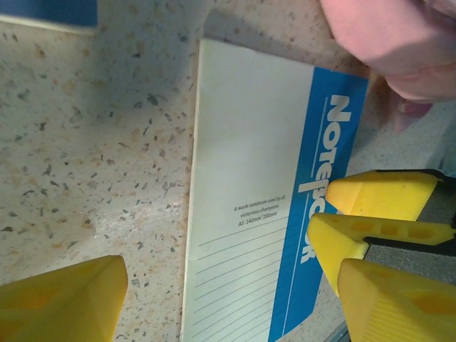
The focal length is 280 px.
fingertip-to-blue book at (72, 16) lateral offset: left 5 cm
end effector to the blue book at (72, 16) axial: 2 cm
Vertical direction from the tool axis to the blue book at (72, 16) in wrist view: up
